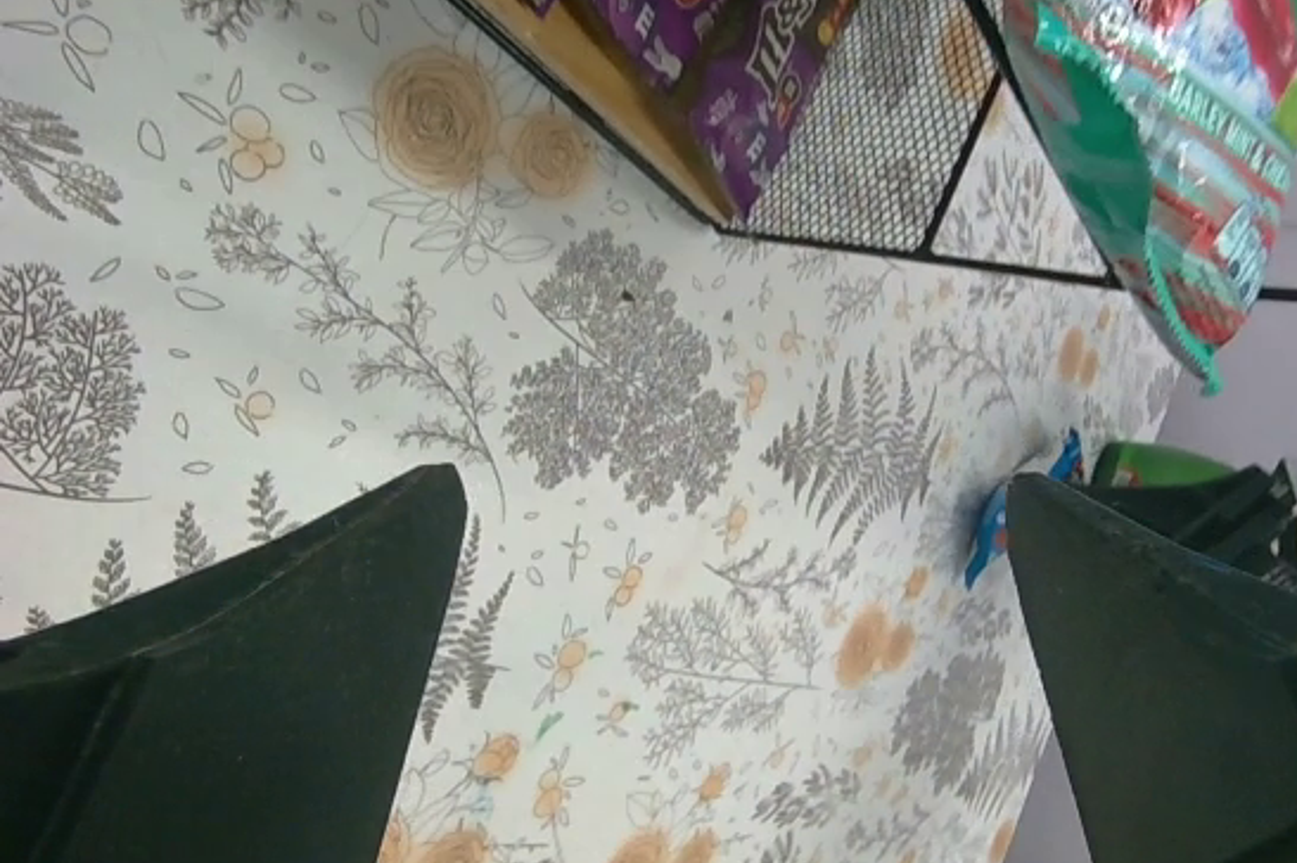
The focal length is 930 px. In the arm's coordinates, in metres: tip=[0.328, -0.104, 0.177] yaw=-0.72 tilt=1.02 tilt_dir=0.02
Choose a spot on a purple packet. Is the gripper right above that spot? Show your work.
Purple packet: pixel (745, 93)
Where the gripper would land: (284, 345)
Error right in the picture ≈ 0.132 m
Error up in the picture ≈ 0.066 m
Picture right, in the arm's axes = (cos(yaw), sin(yaw)) = (cos(-0.72), sin(-0.72)) = (0.752, -0.659)
Picture up, in the arm's axes = (-sin(yaw), cos(yaw)) = (0.659, 0.752)
Move = error right × picture right + error up × picture up = 0.132 × (0.752, -0.659) + 0.066 × (0.659, 0.752) = (0.143, -0.037) m
Goal = tip + move = (0.328, -0.104) + (0.143, -0.037) = (0.471, -0.141) m
Length of the move = √(0.143² + (-0.037)²) = 0.148 m
Lined up (within 0.02 m)? 0.148 ≥ 0.02, so no
